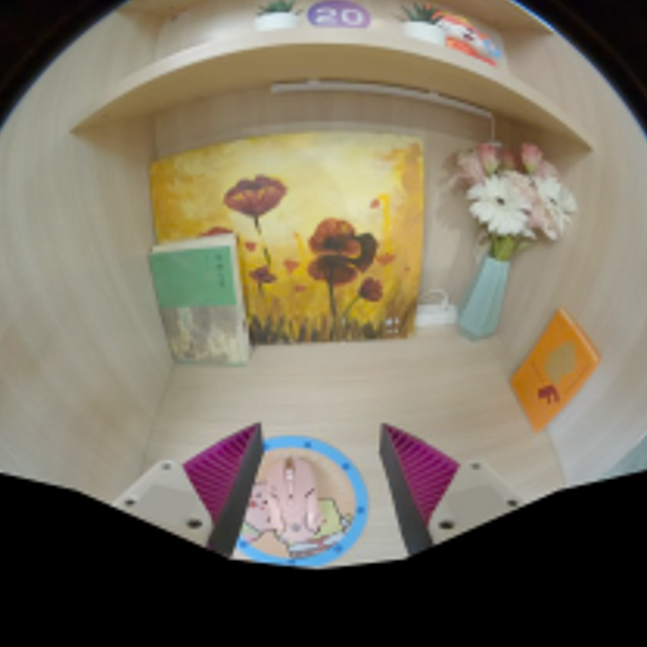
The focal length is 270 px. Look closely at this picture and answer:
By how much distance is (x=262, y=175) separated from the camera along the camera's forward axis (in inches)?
15.51

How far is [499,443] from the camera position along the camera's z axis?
1.175 feet

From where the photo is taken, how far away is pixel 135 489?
6.7 cm

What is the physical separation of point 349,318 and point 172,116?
543mm

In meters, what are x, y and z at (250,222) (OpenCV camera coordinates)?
(-0.125, -0.173, 0.433)

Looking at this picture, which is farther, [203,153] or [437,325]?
[437,325]

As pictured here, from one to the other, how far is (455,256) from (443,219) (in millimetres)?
101

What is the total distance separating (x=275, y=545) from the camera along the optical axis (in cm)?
26.2

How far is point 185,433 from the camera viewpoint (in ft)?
1.29

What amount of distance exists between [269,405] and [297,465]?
0.414 feet

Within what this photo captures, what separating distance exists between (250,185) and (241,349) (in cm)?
30.2

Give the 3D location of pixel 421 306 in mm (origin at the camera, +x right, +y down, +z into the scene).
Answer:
(225, -39, 596)

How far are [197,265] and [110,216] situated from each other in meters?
0.18

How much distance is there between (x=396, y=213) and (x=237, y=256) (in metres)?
0.29

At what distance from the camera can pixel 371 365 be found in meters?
0.51

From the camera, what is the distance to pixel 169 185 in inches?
15.21

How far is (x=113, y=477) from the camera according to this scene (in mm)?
249

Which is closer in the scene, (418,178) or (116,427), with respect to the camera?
(116,427)

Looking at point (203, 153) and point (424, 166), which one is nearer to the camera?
point (203, 153)

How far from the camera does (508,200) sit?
0.33 meters

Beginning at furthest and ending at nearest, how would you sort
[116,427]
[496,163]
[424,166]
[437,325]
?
1. [437,325]
2. [424,166]
3. [496,163]
4. [116,427]

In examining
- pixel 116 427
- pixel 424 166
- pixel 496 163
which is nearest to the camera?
pixel 116 427

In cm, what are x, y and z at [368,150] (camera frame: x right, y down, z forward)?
(7.5, -28.1, 37.5)
